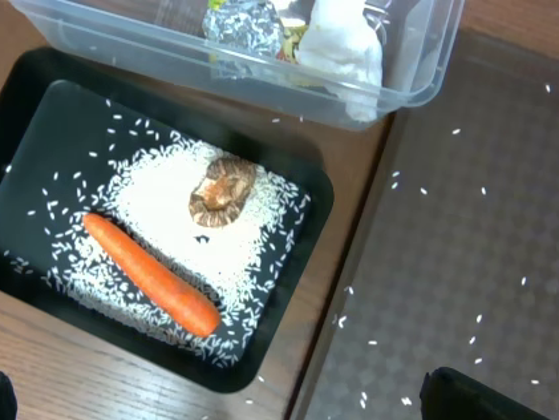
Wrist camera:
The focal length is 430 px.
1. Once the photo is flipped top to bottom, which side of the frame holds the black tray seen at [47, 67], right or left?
left
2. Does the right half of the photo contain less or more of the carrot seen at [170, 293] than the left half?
less
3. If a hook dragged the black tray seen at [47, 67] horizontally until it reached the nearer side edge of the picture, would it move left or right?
left
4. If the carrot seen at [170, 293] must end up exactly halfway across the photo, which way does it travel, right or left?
right
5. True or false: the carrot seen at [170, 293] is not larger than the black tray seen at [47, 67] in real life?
true
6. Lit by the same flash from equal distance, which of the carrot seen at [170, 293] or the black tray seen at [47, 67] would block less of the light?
the carrot
